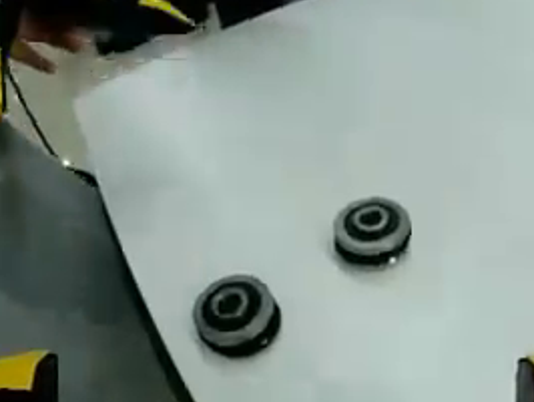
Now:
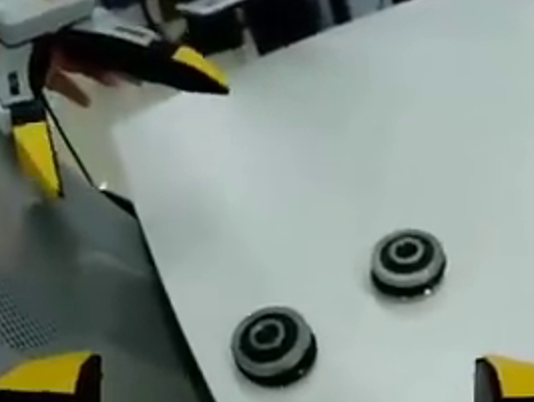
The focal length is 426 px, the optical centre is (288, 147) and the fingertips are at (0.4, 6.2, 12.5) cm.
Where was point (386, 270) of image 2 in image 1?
[350, 237]
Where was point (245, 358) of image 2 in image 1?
[208, 328]
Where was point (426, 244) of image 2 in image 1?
[391, 212]
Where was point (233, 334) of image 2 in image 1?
[195, 303]
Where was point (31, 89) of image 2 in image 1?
out of view
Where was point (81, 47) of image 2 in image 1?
[47, 4]
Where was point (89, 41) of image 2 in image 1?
out of view
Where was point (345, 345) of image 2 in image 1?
[308, 313]
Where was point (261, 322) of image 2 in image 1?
[223, 291]
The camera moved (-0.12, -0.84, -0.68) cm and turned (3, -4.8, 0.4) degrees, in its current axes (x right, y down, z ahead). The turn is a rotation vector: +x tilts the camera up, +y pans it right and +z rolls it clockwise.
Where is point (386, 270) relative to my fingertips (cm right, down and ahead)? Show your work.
In image 1: (350, 237)
Lens distortion: small
Without the rotation = (350, 237) rotated by (-3, 4.8, -0.4) degrees = (389, 262)
Parallax in y = 262 − 270 = -8 px, too small to triangulate
Depth by eye ≈ 22.0 cm
Right of the camera ≈ 5.3 cm
Down from the camera ≈ 6.6 cm
From the fingertips = (right, down, depth) − fingertips = (5.3, 6.6, 22.0) − (0.4, 6.2, 12.5) = (4.9, 0.4, 9.5) cm
Between the fingers? no
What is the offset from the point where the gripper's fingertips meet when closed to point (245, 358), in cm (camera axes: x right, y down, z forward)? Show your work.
In image 1: (208, 328)
Lens distortion: too large to triangulate
Depth by eye ≈ 19.5 cm
Right of the camera ≈ -2.2 cm
Down from the camera ≈ 10.6 cm
From the fingertips = (right, down, depth) − fingertips = (-2.2, 10.6, 19.5) − (0.4, 6.2, 12.5) = (-2.6, 4.4, 7.0) cm
Between the fingers? no
